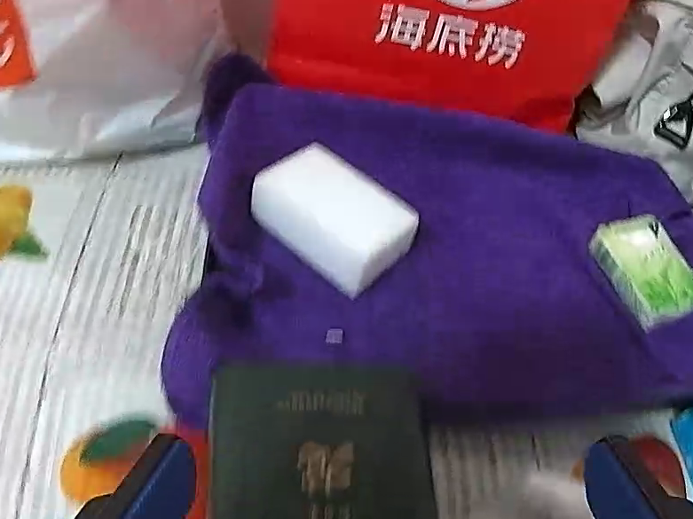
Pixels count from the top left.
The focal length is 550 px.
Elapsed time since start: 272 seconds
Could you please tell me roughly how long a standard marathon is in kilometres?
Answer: About 42.2 kilometres
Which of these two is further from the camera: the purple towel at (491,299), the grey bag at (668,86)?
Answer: grey bag
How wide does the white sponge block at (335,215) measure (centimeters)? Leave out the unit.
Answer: 5.9
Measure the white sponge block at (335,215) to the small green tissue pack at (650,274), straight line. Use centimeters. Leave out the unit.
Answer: 20.6
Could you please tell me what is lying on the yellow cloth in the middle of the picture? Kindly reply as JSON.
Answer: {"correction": "The cloth is purple, not yellow", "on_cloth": ["a white block", "a small green and white packet"]}
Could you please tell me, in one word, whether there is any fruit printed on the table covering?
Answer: Yes
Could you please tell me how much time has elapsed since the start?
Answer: 272 seconds
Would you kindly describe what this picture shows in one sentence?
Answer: A purple cloth is spread on a fruit-patterned table covering with a white block and a small green and white packet on it, a dark box in front, and bags behind, including a red one with white Chinese characters.
